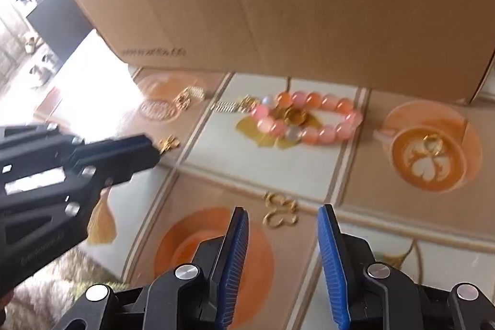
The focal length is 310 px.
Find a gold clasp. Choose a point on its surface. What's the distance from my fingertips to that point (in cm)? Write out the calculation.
Where the fingertips would meet: pixel (282, 239), depth ~ 12.9 cm
Gold clasp: pixel (279, 209), depth ~ 17.1 cm
Ahead = object depth - fingertip depth = 17.1 - 12.9 = 4.2 cm
Right of the fingertips ~ -0.1 cm
Down from the fingertips ~ -0.6 cm
Total distance = sqrt(ahead**2 + right**2 + down**2) = sqrt(4.2**2 + (-0.1)**2 + (-0.6)**2) = 4.2 cm
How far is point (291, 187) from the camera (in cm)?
17.7
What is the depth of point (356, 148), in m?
0.180
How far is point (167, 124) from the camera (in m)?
0.222
